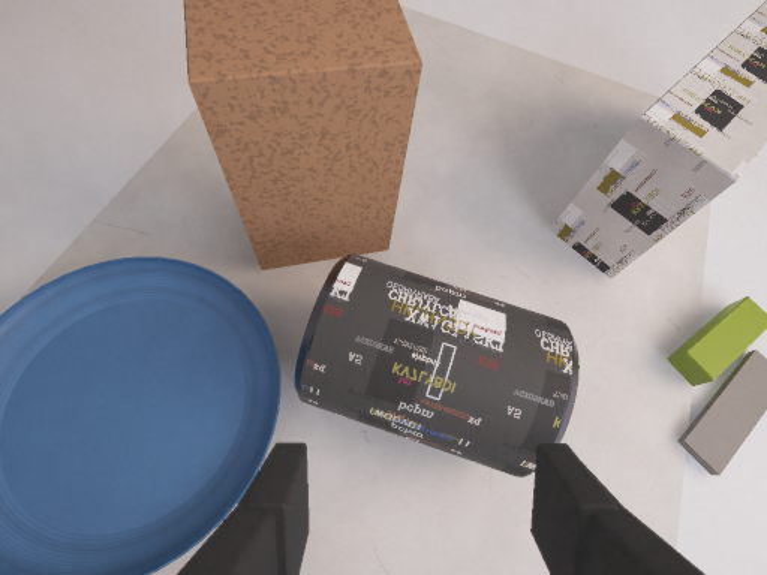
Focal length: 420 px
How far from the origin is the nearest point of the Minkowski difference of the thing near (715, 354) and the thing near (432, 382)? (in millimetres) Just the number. 87
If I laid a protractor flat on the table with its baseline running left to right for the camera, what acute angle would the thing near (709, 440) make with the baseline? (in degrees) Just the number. 40
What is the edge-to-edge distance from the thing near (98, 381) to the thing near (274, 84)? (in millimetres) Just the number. 20
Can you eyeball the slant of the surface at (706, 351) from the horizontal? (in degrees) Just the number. 0
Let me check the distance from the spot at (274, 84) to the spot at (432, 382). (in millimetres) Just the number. 121
